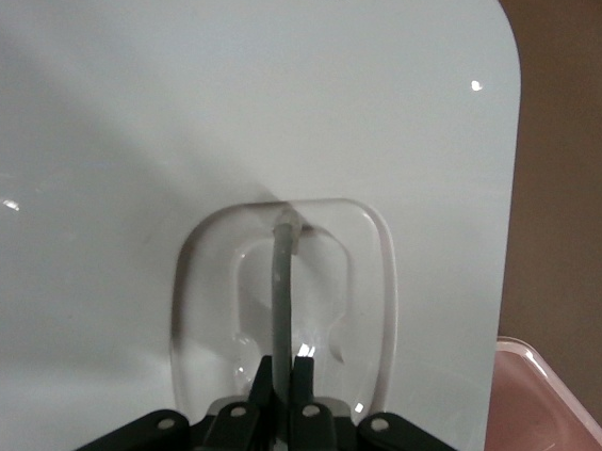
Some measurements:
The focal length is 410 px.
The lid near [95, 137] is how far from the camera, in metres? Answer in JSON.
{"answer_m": 0.145}
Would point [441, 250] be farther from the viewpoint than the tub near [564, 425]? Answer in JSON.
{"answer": false}
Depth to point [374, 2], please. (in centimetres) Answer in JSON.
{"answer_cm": 14.4}
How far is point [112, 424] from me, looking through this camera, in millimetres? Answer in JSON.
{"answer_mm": 169}
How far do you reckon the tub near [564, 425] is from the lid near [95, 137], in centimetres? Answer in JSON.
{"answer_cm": 54.2}
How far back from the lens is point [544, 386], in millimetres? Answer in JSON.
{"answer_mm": 436}
